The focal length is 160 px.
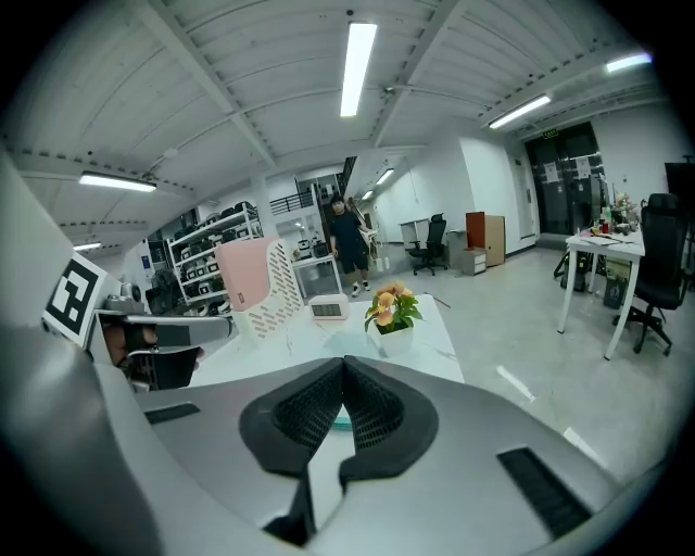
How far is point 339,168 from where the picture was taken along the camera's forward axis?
420.7 centimetres

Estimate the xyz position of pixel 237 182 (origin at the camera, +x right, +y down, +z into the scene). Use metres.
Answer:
(-2.156, -1.837, 2.671)

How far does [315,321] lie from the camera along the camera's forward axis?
54.6 centimetres

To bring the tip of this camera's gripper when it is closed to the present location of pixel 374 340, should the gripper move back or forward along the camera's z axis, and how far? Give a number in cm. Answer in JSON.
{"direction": "forward", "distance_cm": 20.6}

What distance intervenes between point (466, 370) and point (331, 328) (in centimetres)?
103.1

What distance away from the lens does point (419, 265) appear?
9.999 ft

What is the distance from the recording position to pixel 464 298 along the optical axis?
1.69m

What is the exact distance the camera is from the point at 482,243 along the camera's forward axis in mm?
2216

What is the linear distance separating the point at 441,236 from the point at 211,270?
4.30 m

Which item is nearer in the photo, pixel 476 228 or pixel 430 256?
pixel 476 228

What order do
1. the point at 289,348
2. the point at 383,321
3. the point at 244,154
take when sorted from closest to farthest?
the point at 383,321, the point at 289,348, the point at 244,154

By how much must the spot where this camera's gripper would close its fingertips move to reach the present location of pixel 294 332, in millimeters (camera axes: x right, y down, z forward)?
(-157, 134, 395)

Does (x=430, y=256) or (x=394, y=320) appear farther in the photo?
(x=430, y=256)

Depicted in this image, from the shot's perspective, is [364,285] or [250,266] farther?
[364,285]

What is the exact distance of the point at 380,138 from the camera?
2444 millimetres

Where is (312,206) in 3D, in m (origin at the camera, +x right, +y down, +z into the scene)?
(-0.926, -1.902, 4.333)

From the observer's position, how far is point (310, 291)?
10.577 ft

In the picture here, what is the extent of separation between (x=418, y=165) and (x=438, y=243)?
198.6cm

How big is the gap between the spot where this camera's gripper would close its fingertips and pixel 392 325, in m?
0.22

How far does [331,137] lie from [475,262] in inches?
126.67

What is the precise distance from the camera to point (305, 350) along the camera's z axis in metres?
0.40

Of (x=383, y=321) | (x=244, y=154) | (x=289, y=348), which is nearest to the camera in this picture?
(x=383, y=321)

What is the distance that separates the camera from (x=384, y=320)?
0.28 metres

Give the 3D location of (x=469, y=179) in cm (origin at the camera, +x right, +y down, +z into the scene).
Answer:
(209.5, -160.9, 214.3)

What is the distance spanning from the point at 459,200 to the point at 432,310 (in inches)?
122.48

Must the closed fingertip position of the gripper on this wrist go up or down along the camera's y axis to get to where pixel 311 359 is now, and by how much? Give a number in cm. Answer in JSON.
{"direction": "down", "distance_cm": 14.9}

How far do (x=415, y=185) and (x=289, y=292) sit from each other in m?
4.13
